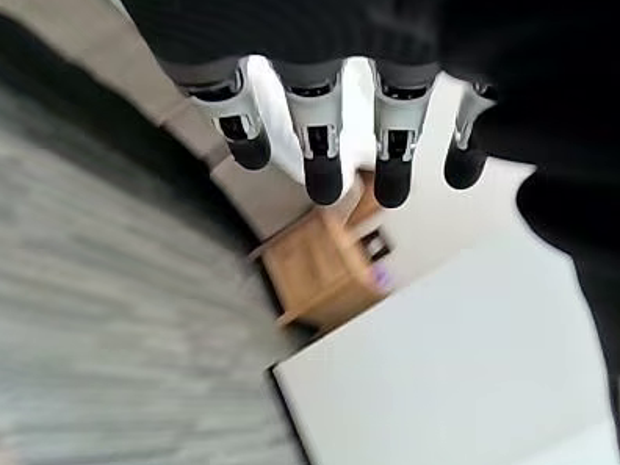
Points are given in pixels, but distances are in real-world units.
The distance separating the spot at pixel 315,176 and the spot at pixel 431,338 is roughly 1243 mm.
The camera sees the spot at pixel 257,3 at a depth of 73 mm.
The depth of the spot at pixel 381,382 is 1364 mm.
